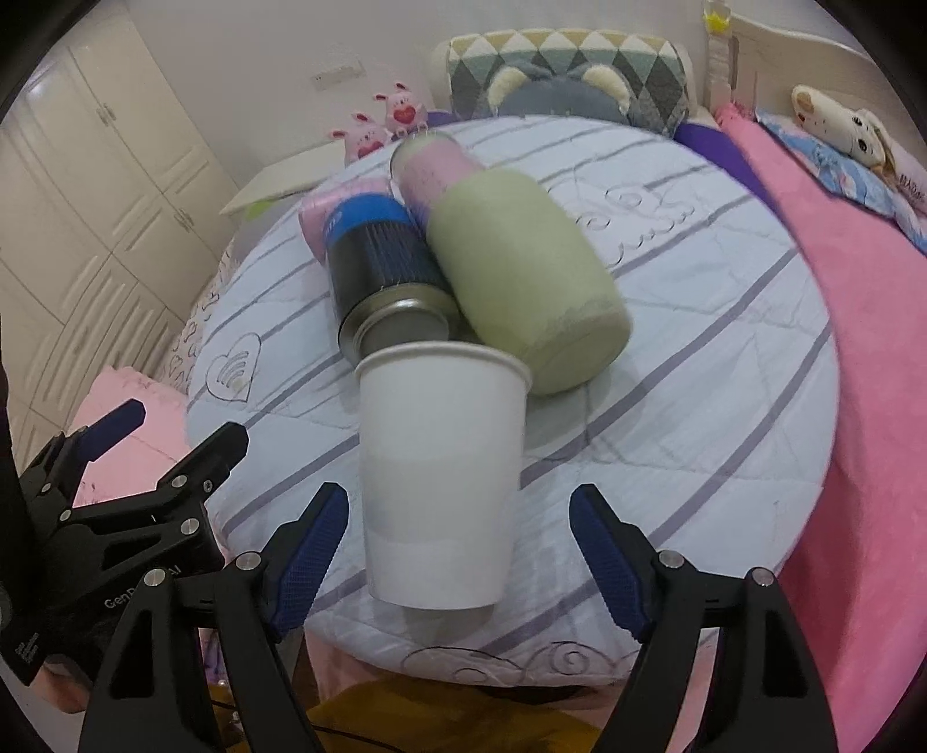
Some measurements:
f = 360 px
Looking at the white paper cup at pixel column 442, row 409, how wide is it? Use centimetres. 5.7
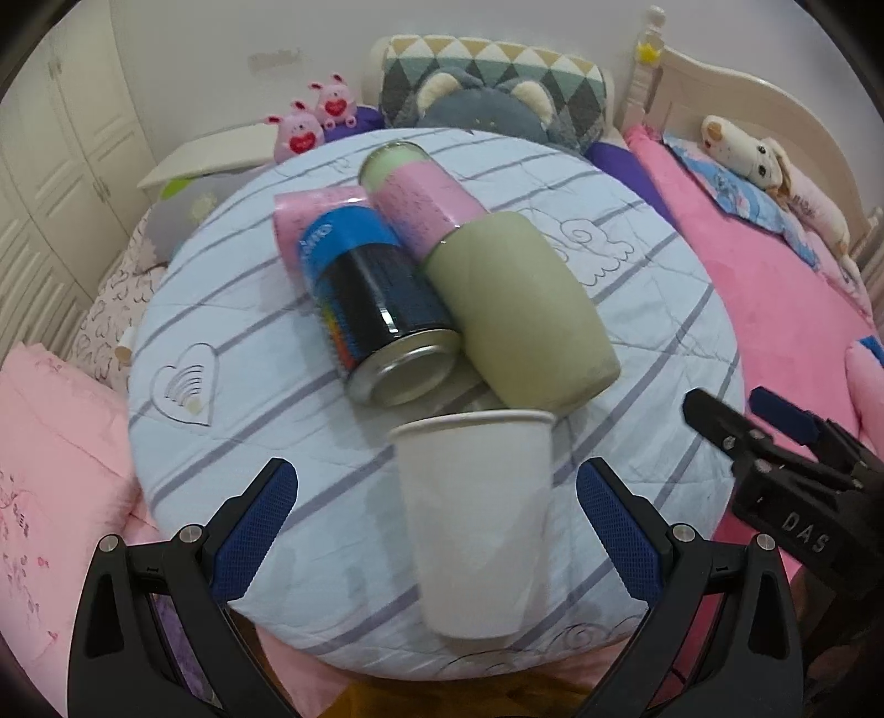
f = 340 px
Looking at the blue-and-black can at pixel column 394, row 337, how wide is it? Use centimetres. 5.8
